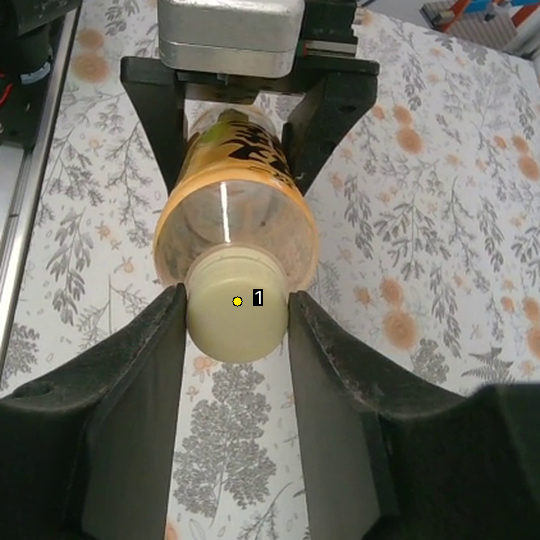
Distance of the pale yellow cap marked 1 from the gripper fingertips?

around 9 mm

